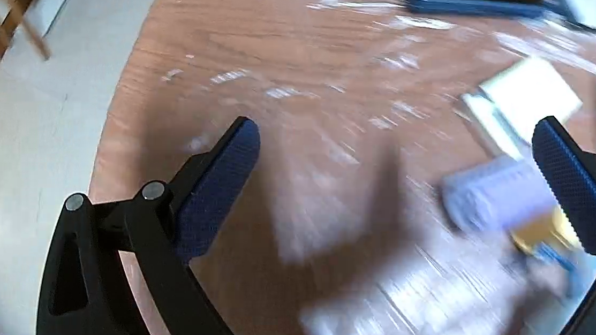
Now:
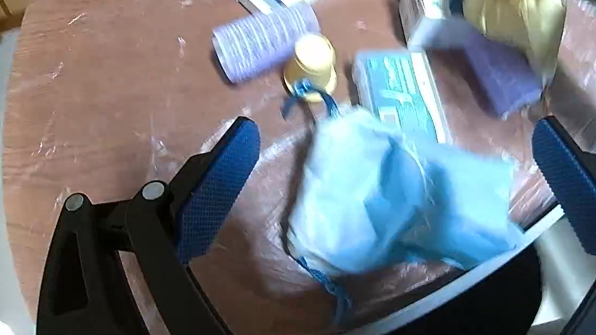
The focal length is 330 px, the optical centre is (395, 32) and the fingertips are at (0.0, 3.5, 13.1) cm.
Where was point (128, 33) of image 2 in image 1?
[316, 128]
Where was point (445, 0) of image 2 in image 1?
out of view
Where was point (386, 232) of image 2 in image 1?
out of view
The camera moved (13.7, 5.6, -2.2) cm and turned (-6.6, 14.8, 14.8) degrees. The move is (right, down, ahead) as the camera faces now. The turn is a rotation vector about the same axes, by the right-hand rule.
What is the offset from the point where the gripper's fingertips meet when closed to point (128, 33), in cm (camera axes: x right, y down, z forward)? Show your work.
Match in image 1: (316, 128)
Lens distortion: too large to triangulate
Depth: about 20.8 cm
Right of the camera: about -22.2 cm
Down from the camera: about 0.1 cm
Offset = (right, down, depth) - fingertips = (-22.2, 0.1, 20.8) - (0.0, 3.5, 13.1) = (-22.2, -3.4, 7.7) cm
Between the fingers? no
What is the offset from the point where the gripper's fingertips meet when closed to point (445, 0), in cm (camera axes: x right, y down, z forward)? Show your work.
Match in image 1: out of view, so can't triangulate
Depth: about 27.6 cm
Right of the camera = (x - centre x) * depth / focal length = (445 - 395) * 27.6 / 330 = 4.2 cm
Down from the camera = (y - centre y) * depth / focal length = (0 - 32) * 27.6 / 330 = -2.7 cm
Offset = (right, down, depth) - fingertips = (4.2, -2.7, 27.6) - (0.0, 3.5, 13.1) = (4.2, -6.2, 14.5) cm
Between the fingers? no
